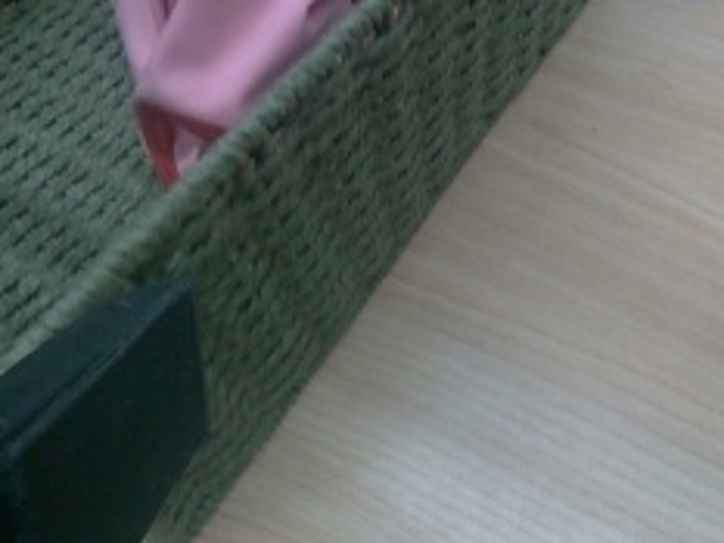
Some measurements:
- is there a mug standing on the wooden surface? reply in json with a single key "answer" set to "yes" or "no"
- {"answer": "no"}
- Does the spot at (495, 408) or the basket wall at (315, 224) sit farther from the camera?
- The spot at (495, 408) is more distant.
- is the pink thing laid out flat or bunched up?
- bunched up
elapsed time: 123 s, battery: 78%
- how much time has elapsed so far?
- 123 s
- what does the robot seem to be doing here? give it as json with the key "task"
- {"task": "putting a pink cloth into a green woven basket or taking it out"}
